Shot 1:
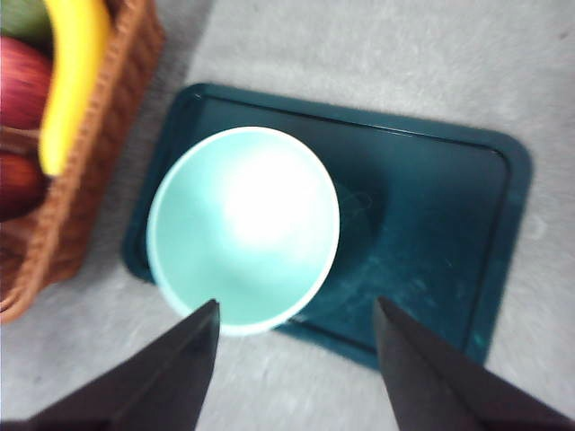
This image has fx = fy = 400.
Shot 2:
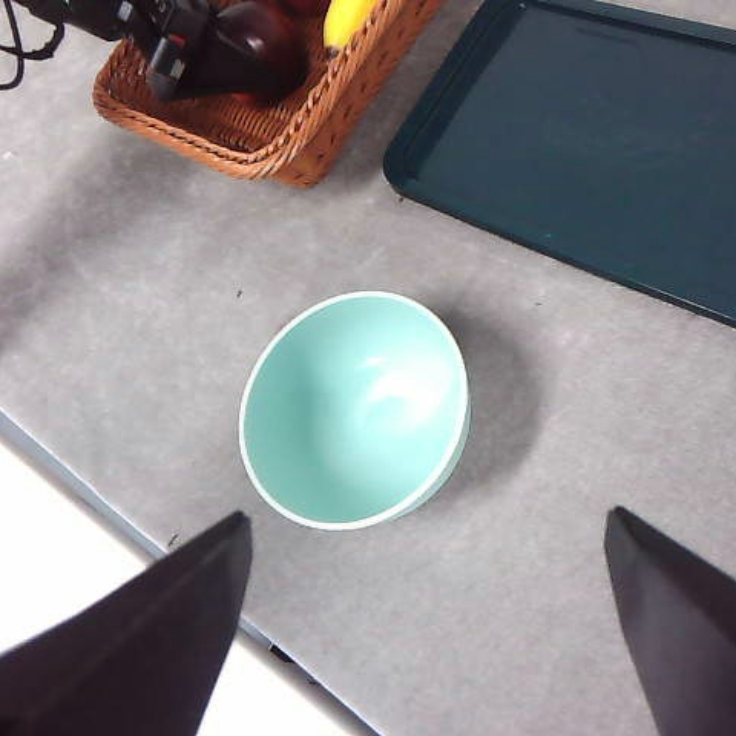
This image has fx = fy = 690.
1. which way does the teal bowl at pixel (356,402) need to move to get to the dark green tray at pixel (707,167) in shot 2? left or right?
Right
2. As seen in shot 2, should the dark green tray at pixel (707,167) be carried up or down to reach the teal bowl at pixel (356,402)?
Down
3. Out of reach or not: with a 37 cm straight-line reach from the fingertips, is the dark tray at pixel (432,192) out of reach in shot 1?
Nope
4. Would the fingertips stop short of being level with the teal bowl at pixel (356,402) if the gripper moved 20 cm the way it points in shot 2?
Yep
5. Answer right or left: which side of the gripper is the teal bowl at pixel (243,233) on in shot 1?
Left
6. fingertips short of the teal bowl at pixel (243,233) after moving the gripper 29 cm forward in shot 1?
Nope
